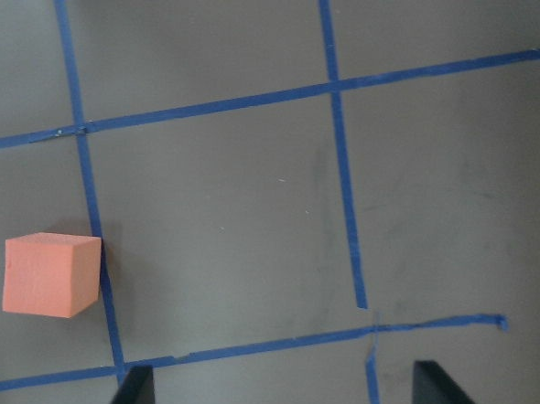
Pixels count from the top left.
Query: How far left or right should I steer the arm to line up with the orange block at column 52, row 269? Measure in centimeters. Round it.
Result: left by 18 cm
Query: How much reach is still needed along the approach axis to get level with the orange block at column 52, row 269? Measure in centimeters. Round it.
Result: approximately 19 cm
